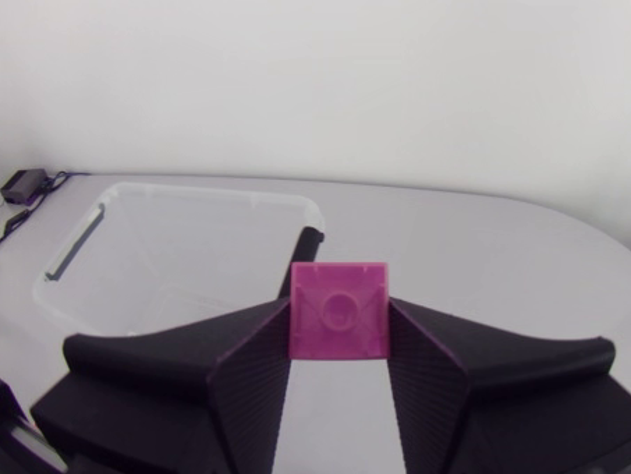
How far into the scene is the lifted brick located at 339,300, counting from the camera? 97 mm
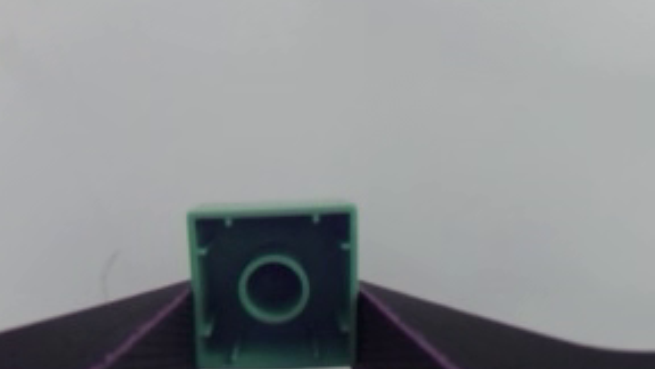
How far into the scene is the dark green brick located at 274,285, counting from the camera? 99 mm
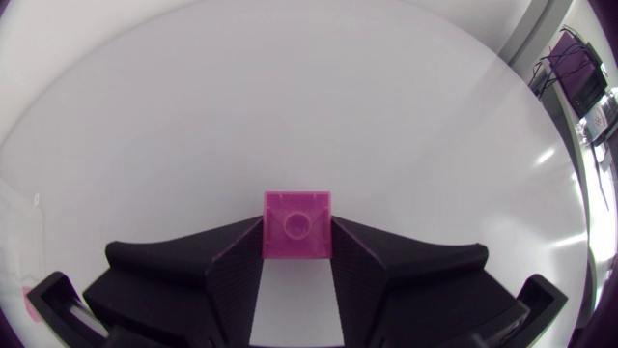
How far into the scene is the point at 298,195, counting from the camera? 100 mm
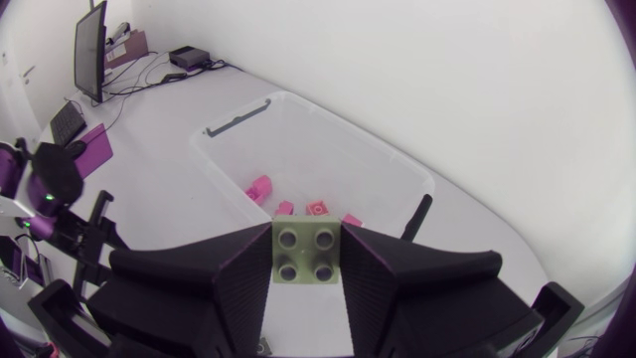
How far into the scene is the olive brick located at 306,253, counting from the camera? 96 mm
